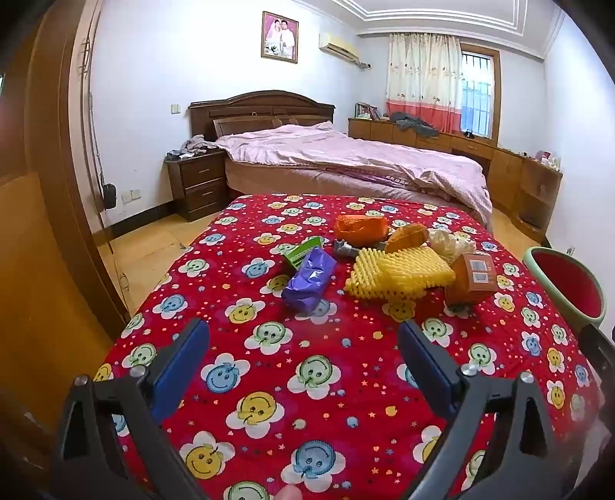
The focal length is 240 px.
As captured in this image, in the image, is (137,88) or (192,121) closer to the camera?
(137,88)

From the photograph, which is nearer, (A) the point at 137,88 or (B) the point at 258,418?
(B) the point at 258,418

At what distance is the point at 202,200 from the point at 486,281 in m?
1.936

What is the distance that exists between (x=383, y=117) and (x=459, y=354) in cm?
398.9

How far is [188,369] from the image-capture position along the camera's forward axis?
0.082m

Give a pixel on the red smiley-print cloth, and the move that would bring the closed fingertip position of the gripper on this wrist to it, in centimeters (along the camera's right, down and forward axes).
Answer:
(308, 365), offset (0.3, 5.6, 4.7)

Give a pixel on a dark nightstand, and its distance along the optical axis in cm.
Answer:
(196, 184), 167.5 cm

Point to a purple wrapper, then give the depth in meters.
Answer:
[309,282], 0.237 meters

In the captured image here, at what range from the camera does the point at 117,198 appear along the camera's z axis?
1.460 meters

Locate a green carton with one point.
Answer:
[303, 251]

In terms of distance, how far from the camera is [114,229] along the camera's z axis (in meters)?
1.521

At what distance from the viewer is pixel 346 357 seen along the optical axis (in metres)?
0.183

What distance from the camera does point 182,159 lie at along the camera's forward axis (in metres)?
1.532

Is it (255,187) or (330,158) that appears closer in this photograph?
(330,158)

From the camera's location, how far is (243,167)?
64.86 inches

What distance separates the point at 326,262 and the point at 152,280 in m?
1.249

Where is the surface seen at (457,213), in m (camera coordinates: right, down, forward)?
(0.368, -0.098, 0.480)

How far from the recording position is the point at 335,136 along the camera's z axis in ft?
8.201

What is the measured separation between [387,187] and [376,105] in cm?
322.3

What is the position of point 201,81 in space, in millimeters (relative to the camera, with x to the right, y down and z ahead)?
(-949, -1584, 1583)

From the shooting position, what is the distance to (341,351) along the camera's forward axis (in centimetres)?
18.8

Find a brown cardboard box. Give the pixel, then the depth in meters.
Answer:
[470, 276], 0.194 meters
